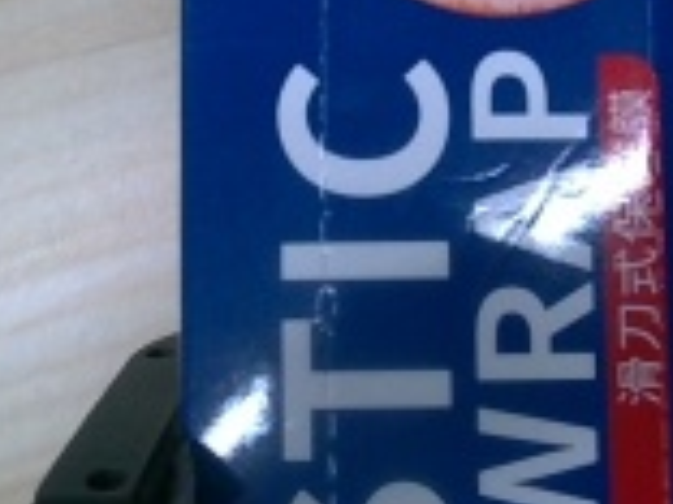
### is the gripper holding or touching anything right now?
it looks like the dark gripper part at the lower left is right up against the blue box, but i can't tell if it's actually gripping it.

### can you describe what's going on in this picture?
a shiny blue box with big white lettering fills most of the view, turned so the text runs sideways, with a red strip of chinese characters along the right. a black piece with holes in it pokes in at the lower left, and there's a pale wood-grain surface behind. the image is a bit blurry, with bright glare on the box.

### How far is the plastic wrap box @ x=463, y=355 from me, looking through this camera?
around 8.2 cm

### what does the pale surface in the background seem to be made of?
light wood or a wood-look laminate

